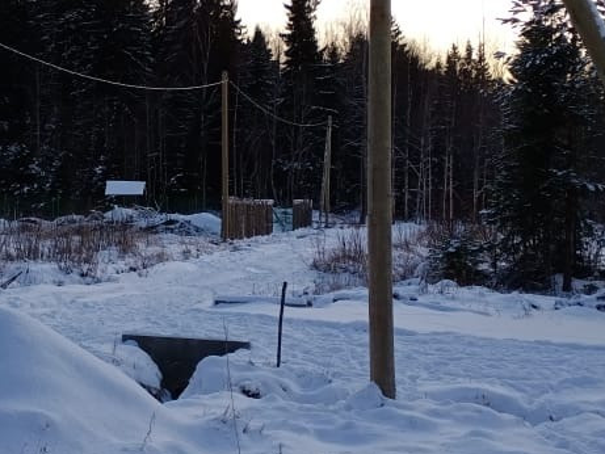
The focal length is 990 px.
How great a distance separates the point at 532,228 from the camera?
21893 millimetres

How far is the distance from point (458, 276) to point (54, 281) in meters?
8.76

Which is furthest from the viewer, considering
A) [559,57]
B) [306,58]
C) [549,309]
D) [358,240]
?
[306,58]

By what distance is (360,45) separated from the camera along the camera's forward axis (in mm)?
67213

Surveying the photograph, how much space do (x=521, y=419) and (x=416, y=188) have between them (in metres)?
57.5

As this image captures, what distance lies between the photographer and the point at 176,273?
2413 centimetres

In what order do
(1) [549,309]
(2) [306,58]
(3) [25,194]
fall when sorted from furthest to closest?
(2) [306,58] > (3) [25,194] > (1) [549,309]

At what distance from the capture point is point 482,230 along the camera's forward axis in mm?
25017

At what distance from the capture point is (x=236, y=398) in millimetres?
9132

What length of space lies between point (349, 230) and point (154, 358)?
34709 mm

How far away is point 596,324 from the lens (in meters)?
16.2

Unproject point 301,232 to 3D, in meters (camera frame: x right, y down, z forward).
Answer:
(-0.13, 0.26, 47.03)

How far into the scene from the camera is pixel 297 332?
43.9 feet

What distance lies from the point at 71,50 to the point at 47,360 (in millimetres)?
59809

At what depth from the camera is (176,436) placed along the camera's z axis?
24.2 ft

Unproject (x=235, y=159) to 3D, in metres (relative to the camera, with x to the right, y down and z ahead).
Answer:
(-4.42, -4.45, 64.68)

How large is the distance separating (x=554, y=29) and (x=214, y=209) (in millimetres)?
33959

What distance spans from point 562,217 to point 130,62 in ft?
156

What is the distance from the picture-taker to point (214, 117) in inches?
2440

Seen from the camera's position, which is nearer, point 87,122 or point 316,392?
point 316,392

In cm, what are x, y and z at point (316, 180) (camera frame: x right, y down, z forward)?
(86, -310, 6583)

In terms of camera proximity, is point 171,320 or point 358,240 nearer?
point 171,320

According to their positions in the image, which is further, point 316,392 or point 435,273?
point 435,273
